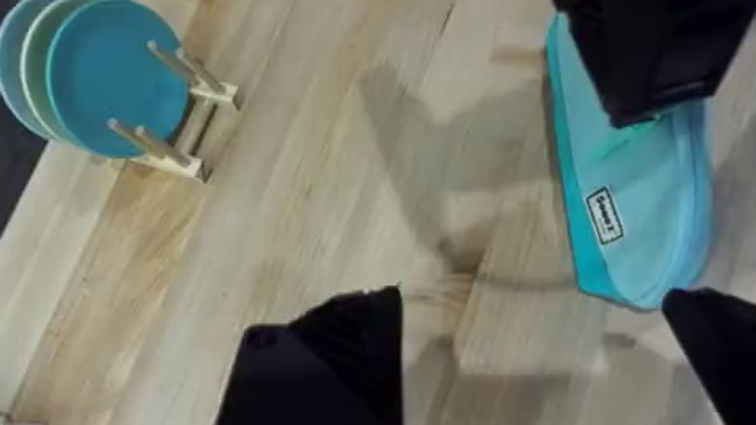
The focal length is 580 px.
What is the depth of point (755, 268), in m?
0.367
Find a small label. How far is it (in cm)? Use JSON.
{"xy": [601, 205], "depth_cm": 35.1}
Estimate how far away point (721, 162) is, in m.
0.388
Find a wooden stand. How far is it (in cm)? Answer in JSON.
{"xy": [164, 157], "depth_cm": 45.2}
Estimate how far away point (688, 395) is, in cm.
35.7
